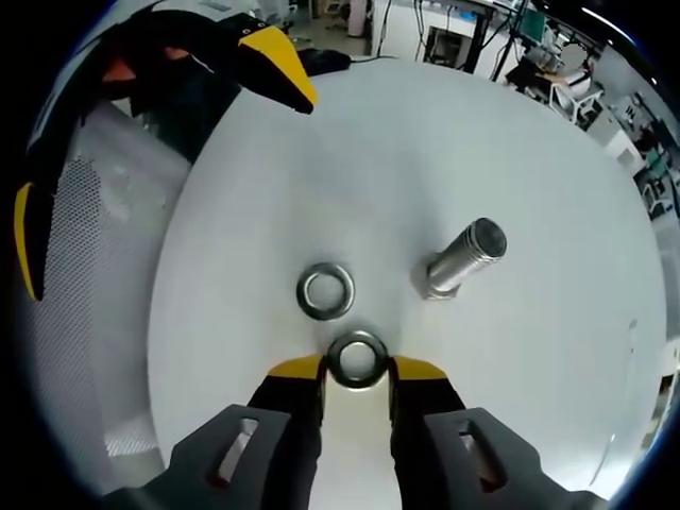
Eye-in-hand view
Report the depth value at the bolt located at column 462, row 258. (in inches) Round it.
3 inches
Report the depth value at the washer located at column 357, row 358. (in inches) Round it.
5 inches
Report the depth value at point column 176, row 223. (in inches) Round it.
6 inches
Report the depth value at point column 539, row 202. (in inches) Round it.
6 inches
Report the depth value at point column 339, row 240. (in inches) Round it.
6 inches
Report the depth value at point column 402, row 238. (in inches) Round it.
6 inches
